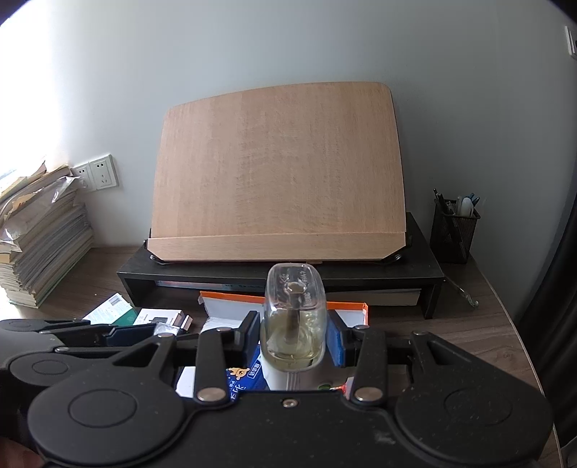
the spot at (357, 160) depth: 351 millimeters
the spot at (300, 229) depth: 363 millimeters
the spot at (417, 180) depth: 453 millimeters
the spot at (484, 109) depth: 349 millimeters
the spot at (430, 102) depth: 371 millimeters
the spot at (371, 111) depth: 347 millimeters
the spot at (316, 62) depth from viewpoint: 368 millimeters
